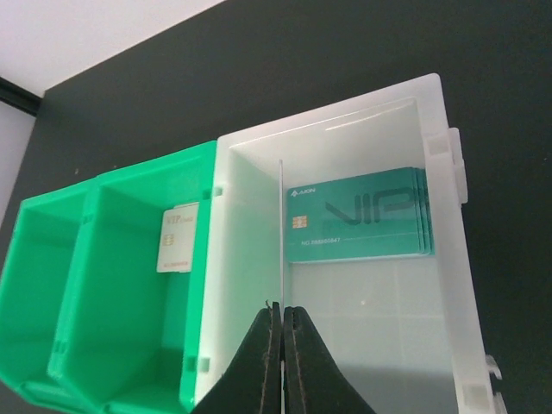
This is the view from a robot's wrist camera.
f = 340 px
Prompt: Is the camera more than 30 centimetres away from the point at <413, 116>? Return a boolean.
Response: false

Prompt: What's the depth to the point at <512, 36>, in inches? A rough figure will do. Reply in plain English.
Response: The distance from the camera to the point at <512, 36> is 8 inches.

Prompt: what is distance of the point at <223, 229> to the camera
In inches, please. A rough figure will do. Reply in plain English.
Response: From the lens, the point at <223, 229> is about 7 inches away.

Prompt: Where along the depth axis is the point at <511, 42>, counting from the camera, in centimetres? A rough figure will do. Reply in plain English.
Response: From where the picture was taken, the point at <511, 42> is about 21 centimetres away.

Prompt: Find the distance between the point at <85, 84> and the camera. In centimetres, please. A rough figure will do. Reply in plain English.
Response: Seen from the camera, the point at <85, 84> lies at a depth of 52 centimetres.

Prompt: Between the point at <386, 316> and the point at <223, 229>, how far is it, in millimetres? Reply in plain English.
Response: The estimated distance from the point at <386, 316> to the point at <223, 229> is 107 millimetres.

